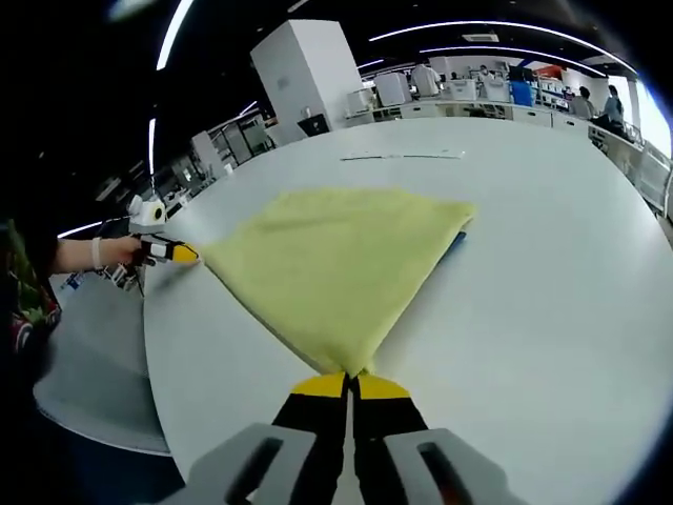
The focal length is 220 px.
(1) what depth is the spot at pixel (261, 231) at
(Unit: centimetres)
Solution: I'd say 31.4 cm.
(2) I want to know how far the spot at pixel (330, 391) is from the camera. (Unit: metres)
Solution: About 0.088 m.
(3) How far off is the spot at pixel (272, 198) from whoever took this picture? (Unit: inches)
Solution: 17.1 in from the camera.
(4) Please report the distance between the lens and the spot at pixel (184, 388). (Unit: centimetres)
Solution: It's about 14.6 cm away.
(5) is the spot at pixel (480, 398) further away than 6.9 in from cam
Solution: no
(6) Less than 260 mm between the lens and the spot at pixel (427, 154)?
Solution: no
